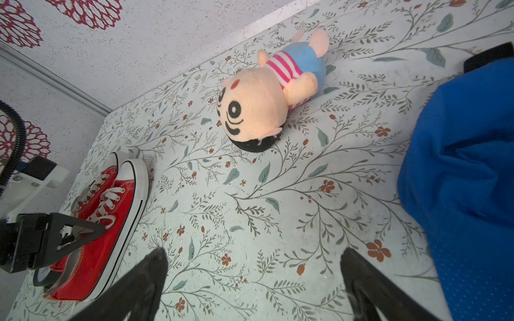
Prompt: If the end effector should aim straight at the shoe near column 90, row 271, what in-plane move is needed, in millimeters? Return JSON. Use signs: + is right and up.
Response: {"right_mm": -281, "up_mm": -210}

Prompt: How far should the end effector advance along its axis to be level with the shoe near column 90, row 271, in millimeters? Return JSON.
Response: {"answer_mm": 127}

